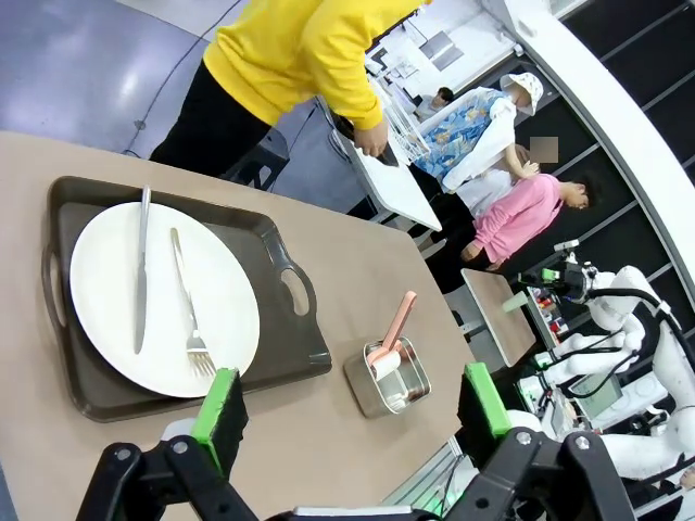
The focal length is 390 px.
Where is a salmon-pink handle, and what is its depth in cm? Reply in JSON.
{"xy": [406, 304], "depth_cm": 64.5}
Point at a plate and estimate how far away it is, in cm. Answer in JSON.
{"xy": [104, 255], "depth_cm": 38.7}
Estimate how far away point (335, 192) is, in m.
2.952
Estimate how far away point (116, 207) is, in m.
0.420
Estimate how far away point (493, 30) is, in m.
3.725
